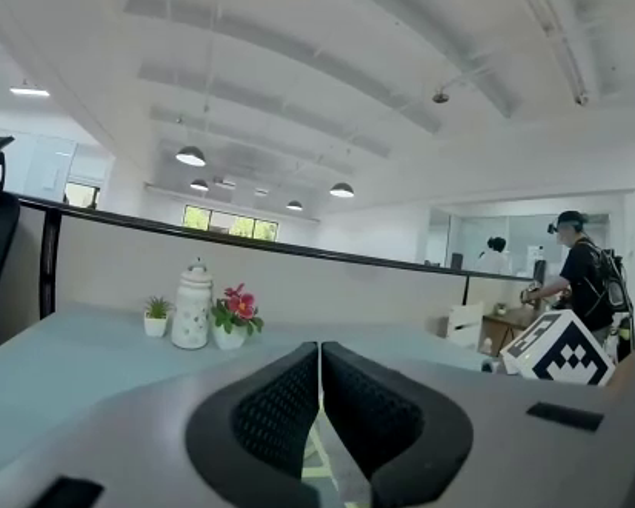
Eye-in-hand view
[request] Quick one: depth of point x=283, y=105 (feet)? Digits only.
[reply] 12.3
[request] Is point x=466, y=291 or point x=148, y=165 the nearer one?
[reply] point x=466, y=291
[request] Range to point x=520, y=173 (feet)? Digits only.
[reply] 9.3
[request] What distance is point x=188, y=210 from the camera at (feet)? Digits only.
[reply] 16.5
